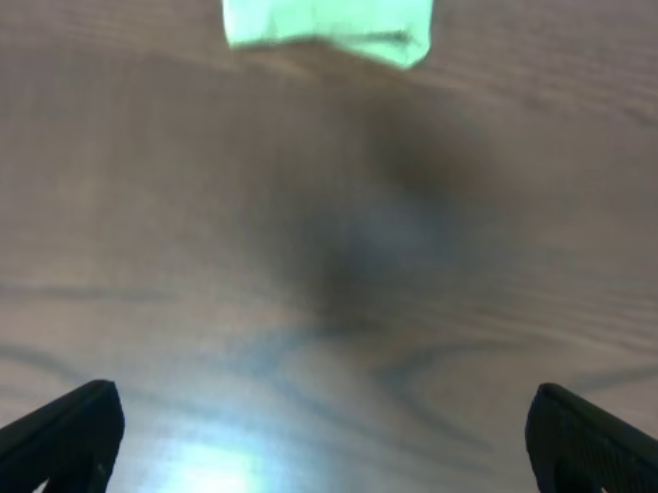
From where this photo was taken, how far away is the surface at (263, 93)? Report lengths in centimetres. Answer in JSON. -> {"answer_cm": 33.9}
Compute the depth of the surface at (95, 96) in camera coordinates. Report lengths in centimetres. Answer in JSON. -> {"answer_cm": 33.2}
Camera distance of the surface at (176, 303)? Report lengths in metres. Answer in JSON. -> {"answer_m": 0.299}
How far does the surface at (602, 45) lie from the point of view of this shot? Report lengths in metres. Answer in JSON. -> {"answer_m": 0.365}
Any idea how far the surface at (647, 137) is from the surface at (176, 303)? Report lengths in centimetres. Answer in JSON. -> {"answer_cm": 37.4}
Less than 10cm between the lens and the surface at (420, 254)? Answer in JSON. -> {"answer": false}
